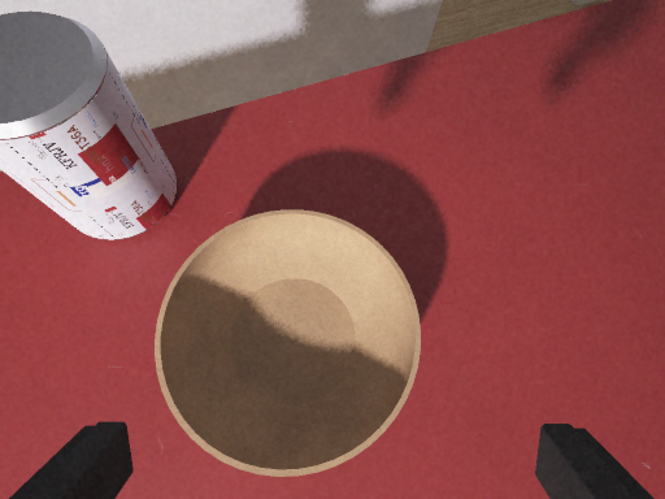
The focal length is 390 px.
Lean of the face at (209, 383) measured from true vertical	52 degrees
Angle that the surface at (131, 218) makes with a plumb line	0 degrees
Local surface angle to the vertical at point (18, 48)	90 degrees
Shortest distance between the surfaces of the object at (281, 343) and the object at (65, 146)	51 millimetres
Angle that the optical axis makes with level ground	67 degrees
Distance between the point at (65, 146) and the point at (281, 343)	148 millimetres
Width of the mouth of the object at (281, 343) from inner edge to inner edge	130 millimetres
